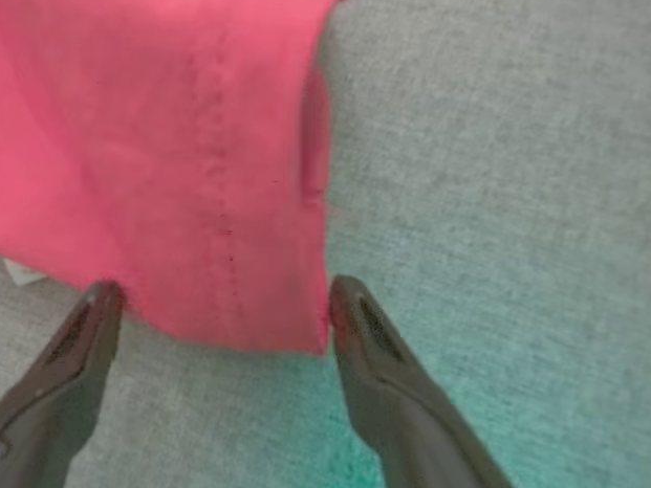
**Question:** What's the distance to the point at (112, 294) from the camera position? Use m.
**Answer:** about 0.095 meters

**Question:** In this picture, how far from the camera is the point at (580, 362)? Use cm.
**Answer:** about 11.4 centimeters

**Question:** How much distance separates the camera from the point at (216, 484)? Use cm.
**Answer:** about 10.3 centimeters

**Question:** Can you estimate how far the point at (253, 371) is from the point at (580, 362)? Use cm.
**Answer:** about 6.5 centimeters

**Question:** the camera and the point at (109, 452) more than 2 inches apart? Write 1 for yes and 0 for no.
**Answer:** 1

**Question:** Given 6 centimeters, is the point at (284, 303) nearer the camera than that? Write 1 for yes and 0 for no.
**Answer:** 0

